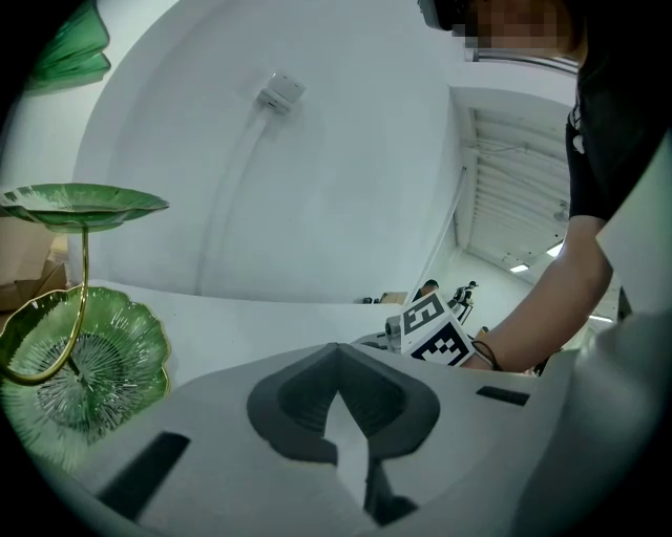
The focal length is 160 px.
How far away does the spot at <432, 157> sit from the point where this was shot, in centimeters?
84.6 cm or so.
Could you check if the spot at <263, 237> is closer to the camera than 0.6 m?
Yep
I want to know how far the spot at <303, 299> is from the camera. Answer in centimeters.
Somewhere near 61.9 cm.
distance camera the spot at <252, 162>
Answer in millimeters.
The depth is 311 mm.
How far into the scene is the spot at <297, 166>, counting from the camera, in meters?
It's roughly 0.385 m from the lens.
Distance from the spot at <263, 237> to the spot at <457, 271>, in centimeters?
roughly 573.3 cm
